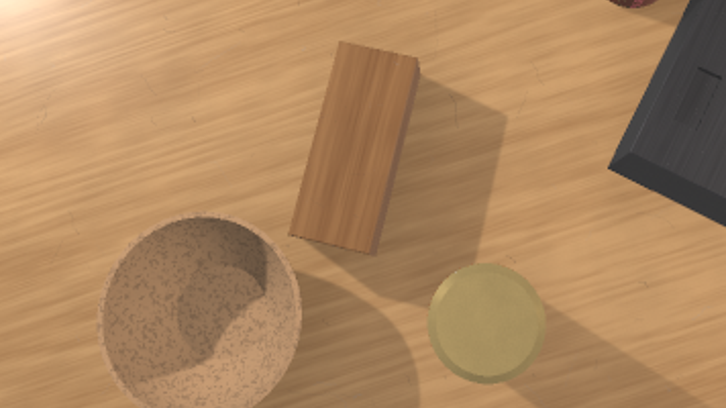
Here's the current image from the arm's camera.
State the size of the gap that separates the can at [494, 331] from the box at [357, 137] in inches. 1.8
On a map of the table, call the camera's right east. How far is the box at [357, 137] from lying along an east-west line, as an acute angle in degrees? 76
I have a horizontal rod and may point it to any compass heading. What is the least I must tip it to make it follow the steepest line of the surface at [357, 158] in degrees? 0
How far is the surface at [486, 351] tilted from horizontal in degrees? 0
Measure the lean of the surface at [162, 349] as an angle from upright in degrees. 42
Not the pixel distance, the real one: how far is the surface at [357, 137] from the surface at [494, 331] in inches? 6.3
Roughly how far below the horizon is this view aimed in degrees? 81
